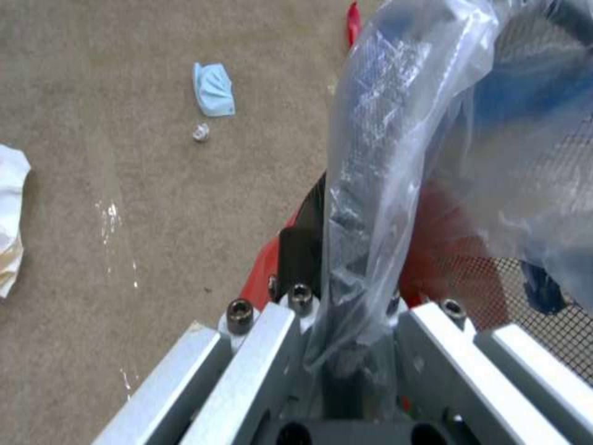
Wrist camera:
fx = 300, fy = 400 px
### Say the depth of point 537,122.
140 mm

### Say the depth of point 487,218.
164 mm

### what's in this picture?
a gripper holds clear plastic above a brown floor with a few bits of litter on it.

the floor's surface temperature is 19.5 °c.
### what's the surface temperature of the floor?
the floor's surface temperature is 19.5 °c.

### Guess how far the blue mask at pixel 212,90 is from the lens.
644 mm

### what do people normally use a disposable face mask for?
it's worn over the nose and mouth to help block germs and dust.

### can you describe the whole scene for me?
metal gripper parts at the bottom of the view have a piece of clear, crinkly plastic between them. below is a brownish floor with white marks, a light blue mask, a small crumpled shiny bit and a piece of whitish paper-like material at the left edge. on the right, some dark mesh and red and blue areas show around and through the plastic.

